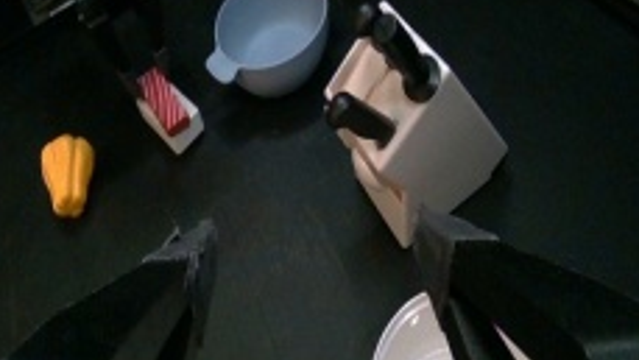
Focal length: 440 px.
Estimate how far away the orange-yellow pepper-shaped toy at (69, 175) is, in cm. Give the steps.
Real span ≈ 4.5 cm
Opposite edges: (43, 175), (90, 175)
Span in pixels = 90 − 43 = 47 px
Depth = focal length × real span / span in pixels = 440 × 4.5 / 47 = 42.1 cm
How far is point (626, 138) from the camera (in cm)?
35.1
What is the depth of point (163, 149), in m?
0.465
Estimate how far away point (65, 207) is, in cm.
42.7
